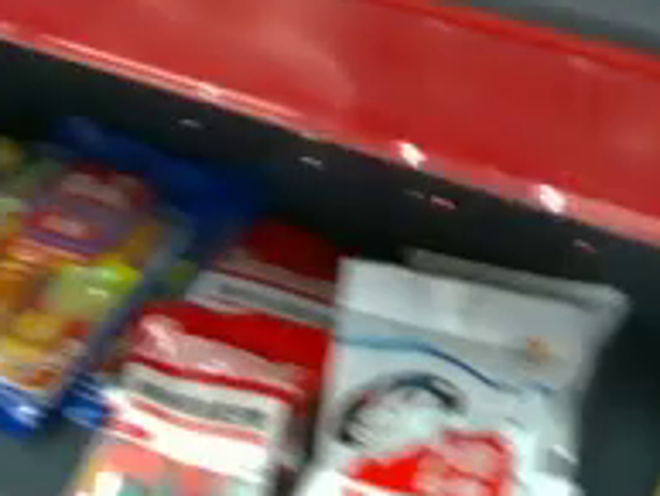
* **distance camera to the surface at (384, 425):** 64.0 cm.
* **the surface at (117, 401) depth (from camera):** 69.8 cm.
* **how much farther the surface at (169, 244) is than the surface at (569, 15):** 49.8 cm.
* **the surface at (326, 244) distance from lens:** 77.9 cm.
* **distance camera to the surface at (8, 282):** 73.5 cm.
* **measured depth of the surface at (603, 419):** 68.2 cm.
* **estimated 3D distance, the surface at (169, 244) to the surface at (117, 401):** 11.7 cm.
* **3D dist the surface at (326, 244) to the surface at (603, 419):** 22.1 cm.
